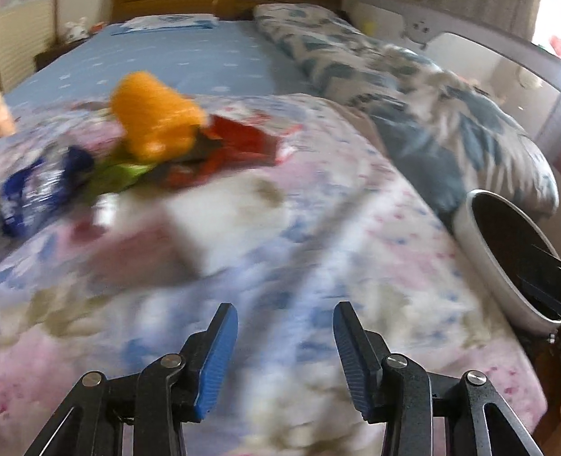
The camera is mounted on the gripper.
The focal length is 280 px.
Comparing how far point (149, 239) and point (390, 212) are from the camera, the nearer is point (149, 239).
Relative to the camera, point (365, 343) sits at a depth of 3.3 in.
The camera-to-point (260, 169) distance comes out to 10.2 in.
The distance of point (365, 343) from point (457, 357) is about 5.1 in.
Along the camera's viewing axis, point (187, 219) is 6.3 in out.
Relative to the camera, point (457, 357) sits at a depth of 6.0 in.
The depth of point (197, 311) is 6.1 in.
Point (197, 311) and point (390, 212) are 7.4 in apart.
